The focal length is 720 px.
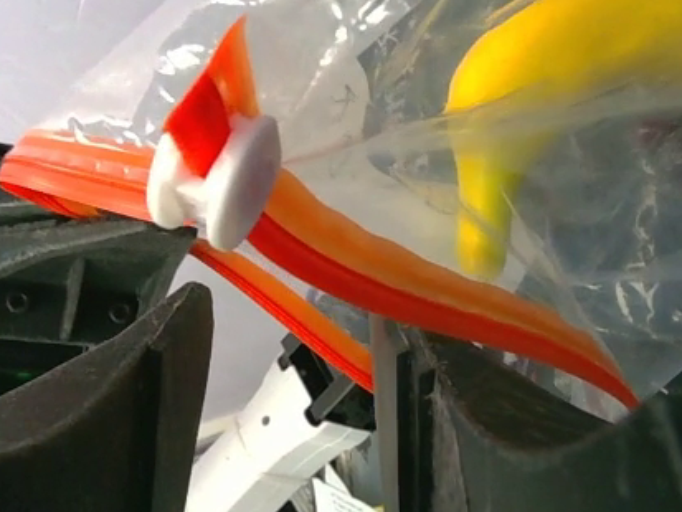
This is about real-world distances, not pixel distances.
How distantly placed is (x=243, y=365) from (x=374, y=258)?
695 mm

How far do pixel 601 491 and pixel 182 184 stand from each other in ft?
0.259

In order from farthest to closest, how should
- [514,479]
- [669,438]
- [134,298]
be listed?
[134,298] > [514,479] > [669,438]

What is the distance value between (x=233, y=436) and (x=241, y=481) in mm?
28

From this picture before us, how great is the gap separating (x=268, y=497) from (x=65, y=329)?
0.302 metres

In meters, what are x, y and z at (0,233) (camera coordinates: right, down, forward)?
(-0.087, -0.006, 0.181)

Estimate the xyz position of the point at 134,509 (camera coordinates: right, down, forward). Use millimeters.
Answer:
(-29, 36, 102)

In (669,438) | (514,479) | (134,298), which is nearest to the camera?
(669,438)

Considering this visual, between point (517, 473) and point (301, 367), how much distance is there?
0.397m

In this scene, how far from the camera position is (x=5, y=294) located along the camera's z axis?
20.5 centimetres

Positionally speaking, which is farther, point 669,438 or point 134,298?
point 134,298

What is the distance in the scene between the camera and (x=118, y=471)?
0.094 metres

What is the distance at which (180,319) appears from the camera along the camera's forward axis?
0.135m

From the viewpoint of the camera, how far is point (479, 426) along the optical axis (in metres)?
0.076

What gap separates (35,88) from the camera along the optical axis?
1.996 feet

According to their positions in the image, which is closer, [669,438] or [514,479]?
[669,438]

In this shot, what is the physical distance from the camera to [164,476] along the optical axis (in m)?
0.123

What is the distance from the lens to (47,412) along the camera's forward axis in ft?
0.262

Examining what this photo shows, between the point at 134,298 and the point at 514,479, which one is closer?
the point at 514,479

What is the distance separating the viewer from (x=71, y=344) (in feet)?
0.734

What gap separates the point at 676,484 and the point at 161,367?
9.0 cm

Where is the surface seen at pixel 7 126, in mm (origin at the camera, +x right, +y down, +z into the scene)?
(-290, -113, 610)

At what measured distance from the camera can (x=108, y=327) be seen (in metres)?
0.215
